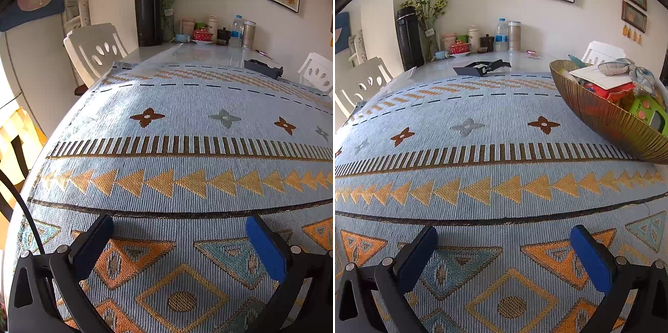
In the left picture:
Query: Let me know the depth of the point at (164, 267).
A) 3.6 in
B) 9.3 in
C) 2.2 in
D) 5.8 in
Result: A
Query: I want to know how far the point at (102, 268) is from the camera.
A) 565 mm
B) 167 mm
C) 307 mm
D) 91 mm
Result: D
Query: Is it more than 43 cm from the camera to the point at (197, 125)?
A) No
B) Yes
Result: A
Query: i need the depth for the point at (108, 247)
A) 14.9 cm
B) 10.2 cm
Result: B
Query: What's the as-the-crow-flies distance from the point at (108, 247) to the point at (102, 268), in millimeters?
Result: 18 mm
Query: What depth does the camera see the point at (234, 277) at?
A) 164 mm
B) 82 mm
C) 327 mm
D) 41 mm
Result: B
